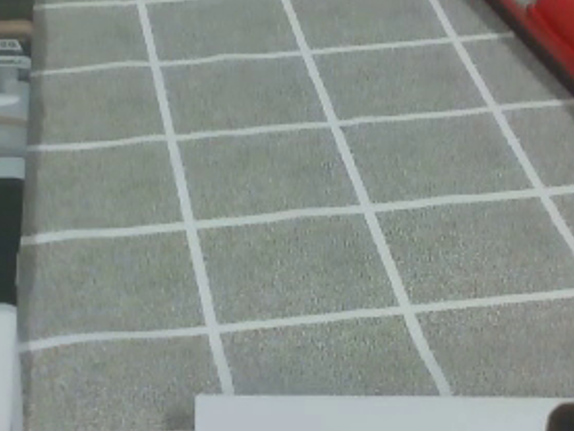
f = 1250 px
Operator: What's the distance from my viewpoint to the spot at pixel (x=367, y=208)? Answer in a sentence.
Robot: The spot at pixel (x=367, y=208) lies at roughly 341 millimetres from the camera.
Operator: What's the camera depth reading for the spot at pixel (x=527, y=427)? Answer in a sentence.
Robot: The z-distance from the camera to the spot at pixel (x=527, y=427) is 278 millimetres.
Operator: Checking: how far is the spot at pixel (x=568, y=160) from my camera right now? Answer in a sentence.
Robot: Looking through the camera, the spot at pixel (x=568, y=160) is about 359 millimetres away.
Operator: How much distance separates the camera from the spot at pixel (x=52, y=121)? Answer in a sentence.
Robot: The spot at pixel (x=52, y=121) lies at roughly 365 millimetres from the camera.
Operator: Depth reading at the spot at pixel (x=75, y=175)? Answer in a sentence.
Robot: The scene depth at the spot at pixel (x=75, y=175) is 346 millimetres.
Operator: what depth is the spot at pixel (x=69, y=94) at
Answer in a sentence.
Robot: Looking through the camera, the spot at pixel (x=69, y=94) is about 376 millimetres away.
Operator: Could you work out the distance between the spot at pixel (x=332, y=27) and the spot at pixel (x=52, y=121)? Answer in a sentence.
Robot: Measured in 3D, the distance from the spot at pixel (x=332, y=27) to the spot at pixel (x=52, y=121) is 99 millimetres.
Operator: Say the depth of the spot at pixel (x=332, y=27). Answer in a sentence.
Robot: The z-distance from the camera to the spot at pixel (x=332, y=27) is 409 millimetres.
